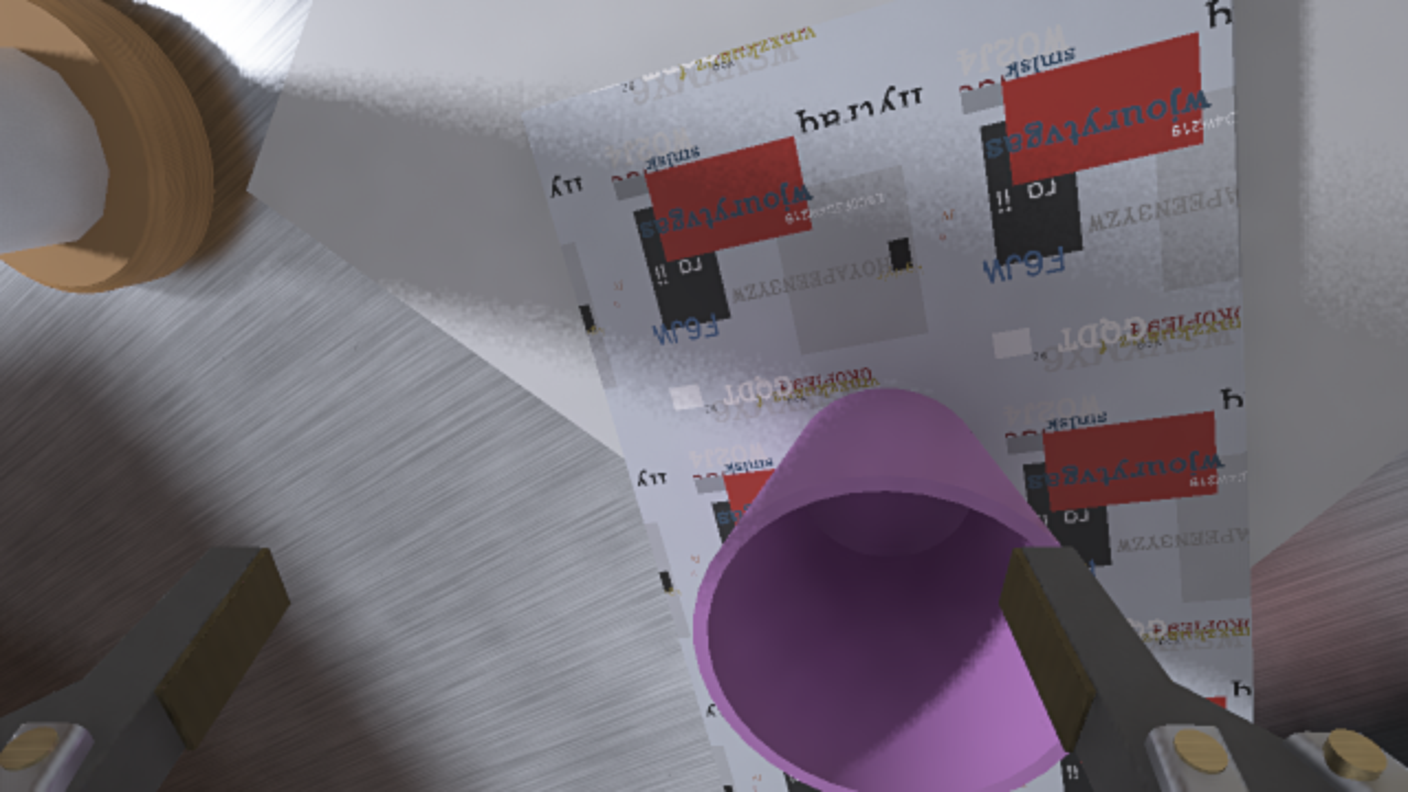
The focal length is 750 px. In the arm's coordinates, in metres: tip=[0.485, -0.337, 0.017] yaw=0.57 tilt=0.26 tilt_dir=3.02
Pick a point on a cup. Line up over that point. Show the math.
Cup: pixel (878, 608)
Going straight down, the gripper lands at: (756, 348)
Error right in the image ≈ 0.037 m
Error up in the image ≈ -0.063 m
Image right, in the arm's axes = (cos(yaw), sin(yaw)) = (cos(0.57), sin(0.57)) = (0.842, 0.540)
Image up, in the arm's axes = (-sin(yaw), cos(yaw)) = (-0.540, 0.842)
Move = error right · image right + error up · image up = 0.037 · (0.842, 0.540) + (-0.063) · (-0.540, 0.842) = (0.065, -0.033) m
New position = tip + move = (0.485, -0.337) + (0.065, -0.033) = (0.550, -0.370) m
Distance to move = √(0.065² + (-0.033)²) = 0.073 m
Already lined up (within 0.02 m)? 0.073 ≥ 0.02, so no
